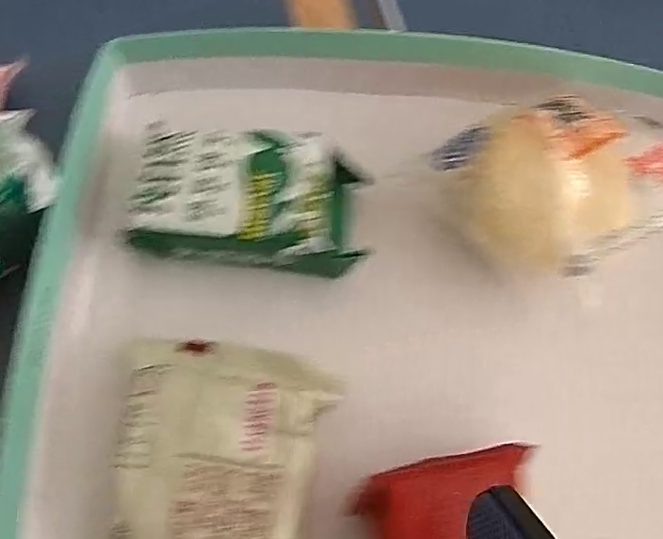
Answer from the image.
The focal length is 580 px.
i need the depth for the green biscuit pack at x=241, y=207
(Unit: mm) Roughly 172 mm from the viewpoint.
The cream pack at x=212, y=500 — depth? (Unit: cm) 14.3 cm, roughly.
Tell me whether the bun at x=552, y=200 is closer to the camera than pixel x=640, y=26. Yes.
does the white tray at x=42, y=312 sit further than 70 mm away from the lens Yes.
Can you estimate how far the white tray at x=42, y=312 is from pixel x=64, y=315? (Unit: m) 0.014 m
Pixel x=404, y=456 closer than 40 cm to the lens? Yes.
